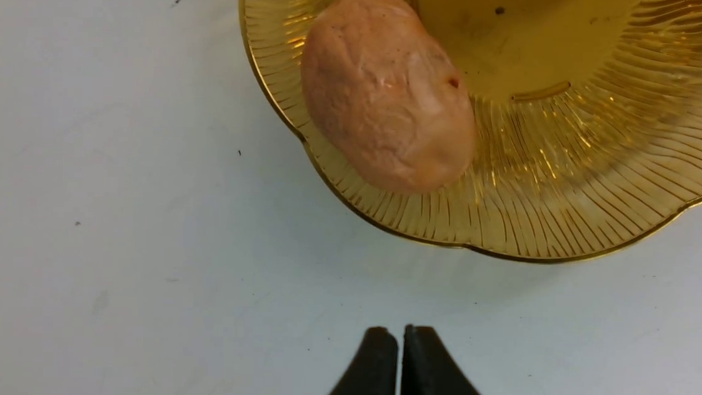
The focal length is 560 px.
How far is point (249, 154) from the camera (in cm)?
30.9
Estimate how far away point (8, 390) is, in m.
0.374
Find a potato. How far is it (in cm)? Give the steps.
Pixel: (384, 89)
Edges: (329, 141), (445, 52)
Apparent size = sqrt((445 - 329)**2 + (141 - 52)**2) = 146 px
Physical size ~ 6.0 cm
Depth = focal length * physical size / apparent size = 560 * 6.0 / 146 = 23.0 cm
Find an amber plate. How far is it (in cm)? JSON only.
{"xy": [626, 85], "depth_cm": 26.3}
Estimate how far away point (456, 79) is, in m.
0.236
